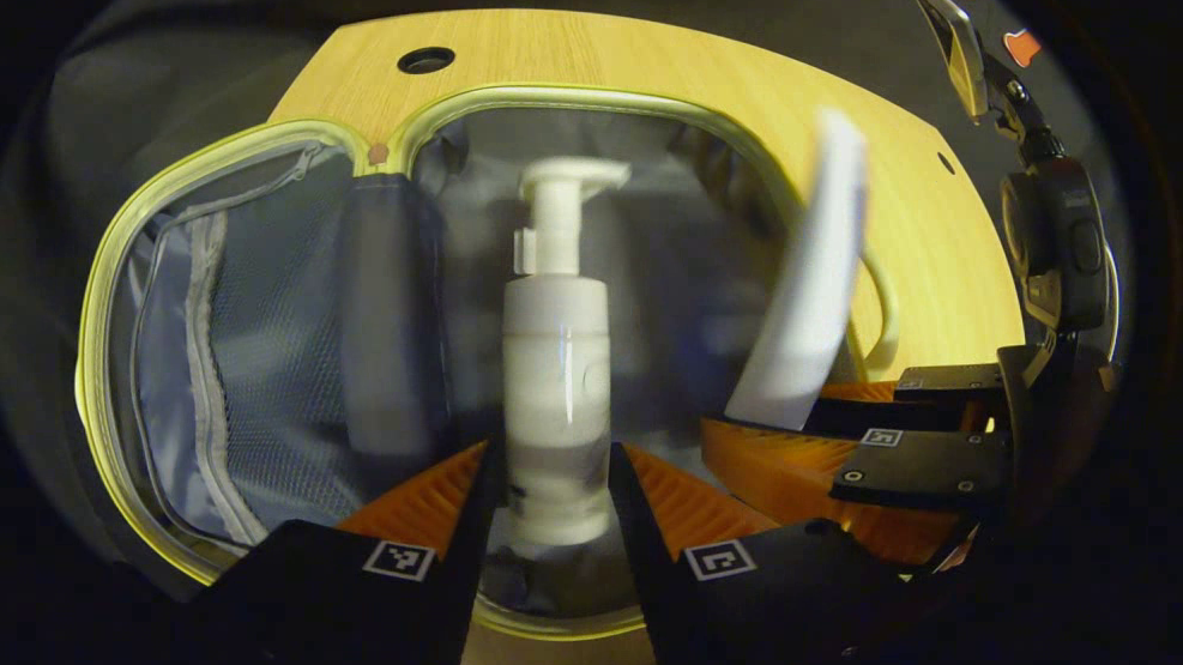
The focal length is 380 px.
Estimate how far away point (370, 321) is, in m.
0.140
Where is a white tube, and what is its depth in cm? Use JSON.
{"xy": [796, 348], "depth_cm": 12.8}
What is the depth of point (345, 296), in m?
0.145
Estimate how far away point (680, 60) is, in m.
0.339
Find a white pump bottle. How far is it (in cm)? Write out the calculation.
Pixel: (556, 300)
Edges: (504, 347), (609, 353)
Size in pixels = sqrt((609 - 504)**2 + (353 - 347)**2) = 105 px
Physical size ~ 3.8 cm
Distance from the camera = focal length * physical size / size in pixels = 380 * 3.8 / 105 = 13.8 cm
